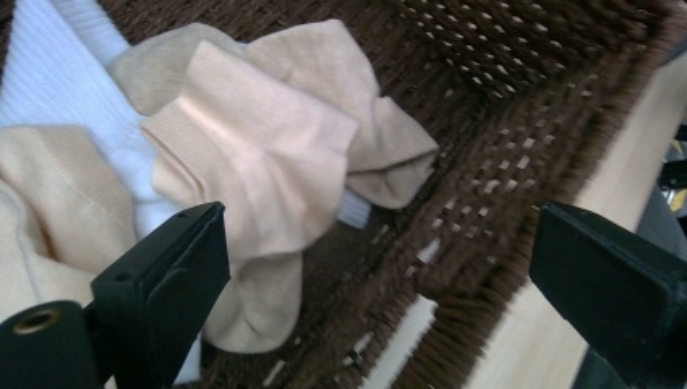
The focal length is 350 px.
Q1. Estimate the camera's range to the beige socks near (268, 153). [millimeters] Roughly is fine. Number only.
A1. 161

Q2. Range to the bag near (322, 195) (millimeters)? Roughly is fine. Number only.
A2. No bag in view.

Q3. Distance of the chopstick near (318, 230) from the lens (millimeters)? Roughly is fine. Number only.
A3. Can't see any chopstick.

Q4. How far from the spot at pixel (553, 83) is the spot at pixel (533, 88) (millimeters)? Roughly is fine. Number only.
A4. 14

